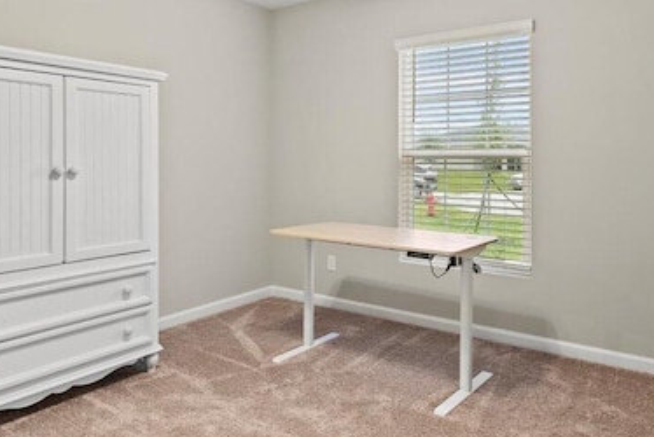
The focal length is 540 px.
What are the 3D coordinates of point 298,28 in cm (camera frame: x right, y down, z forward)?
(-24, -159, 440)

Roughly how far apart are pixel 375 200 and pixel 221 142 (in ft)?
4.23

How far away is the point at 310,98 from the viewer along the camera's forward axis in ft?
14.4

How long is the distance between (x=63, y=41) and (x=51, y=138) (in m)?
0.92

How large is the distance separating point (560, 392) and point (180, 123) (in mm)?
2955

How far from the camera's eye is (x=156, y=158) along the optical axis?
10.1 feet

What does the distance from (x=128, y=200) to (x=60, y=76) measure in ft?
2.42

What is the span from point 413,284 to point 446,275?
0.27 meters

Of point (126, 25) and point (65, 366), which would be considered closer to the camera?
point (65, 366)

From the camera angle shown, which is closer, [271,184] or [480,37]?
[480,37]

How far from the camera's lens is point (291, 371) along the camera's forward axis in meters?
3.15

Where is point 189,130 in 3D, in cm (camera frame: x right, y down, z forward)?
(-102, -66, 395)

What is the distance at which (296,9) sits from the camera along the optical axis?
173 inches

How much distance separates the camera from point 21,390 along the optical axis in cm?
255

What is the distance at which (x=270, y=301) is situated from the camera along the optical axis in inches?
181

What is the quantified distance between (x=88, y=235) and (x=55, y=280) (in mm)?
274

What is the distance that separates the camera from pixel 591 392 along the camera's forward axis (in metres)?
2.87

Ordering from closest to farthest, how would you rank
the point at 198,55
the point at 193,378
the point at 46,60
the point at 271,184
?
the point at 46,60 < the point at 193,378 < the point at 198,55 < the point at 271,184

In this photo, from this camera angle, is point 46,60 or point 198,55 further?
point 198,55

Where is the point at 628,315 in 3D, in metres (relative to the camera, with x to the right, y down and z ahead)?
(1.72, 0.54, 3.13)

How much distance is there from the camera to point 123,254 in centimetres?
296

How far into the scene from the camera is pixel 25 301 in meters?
2.55

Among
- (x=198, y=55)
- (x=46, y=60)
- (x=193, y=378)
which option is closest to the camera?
(x=46, y=60)
